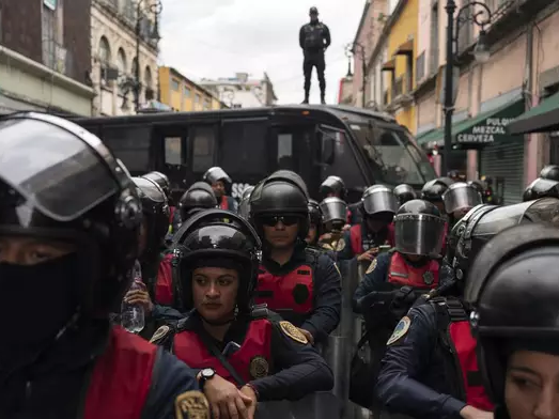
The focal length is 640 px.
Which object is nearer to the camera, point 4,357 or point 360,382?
point 4,357

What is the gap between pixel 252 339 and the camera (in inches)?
110

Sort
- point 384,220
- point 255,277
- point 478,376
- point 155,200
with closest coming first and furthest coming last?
point 478,376, point 255,277, point 155,200, point 384,220

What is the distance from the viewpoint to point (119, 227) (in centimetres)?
153

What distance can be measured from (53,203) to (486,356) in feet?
3.56

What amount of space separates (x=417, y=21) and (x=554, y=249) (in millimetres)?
29326

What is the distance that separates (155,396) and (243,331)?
4.44 feet

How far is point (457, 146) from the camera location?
16715mm

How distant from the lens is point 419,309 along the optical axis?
2.65 m

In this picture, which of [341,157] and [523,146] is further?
[523,146]

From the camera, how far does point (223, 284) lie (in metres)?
2.83

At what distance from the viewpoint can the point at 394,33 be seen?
116ft

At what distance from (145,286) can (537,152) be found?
502 inches

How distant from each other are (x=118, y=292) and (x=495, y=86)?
58.9 feet

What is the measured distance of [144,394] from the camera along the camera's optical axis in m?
1.48

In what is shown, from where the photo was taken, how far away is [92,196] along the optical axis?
4.74 feet

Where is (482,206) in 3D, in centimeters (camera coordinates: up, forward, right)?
(1, 335, 107)

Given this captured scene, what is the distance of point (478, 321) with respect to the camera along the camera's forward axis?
1.55m

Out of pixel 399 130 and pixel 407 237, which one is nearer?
pixel 407 237

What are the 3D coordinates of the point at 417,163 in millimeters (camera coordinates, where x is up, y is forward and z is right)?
(884, 12067, 2622)

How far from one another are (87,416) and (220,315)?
4.57ft

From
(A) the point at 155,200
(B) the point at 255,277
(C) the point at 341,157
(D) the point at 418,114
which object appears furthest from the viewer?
(D) the point at 418,114

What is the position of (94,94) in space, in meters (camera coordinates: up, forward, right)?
(4.69, 25.94, -7.54)
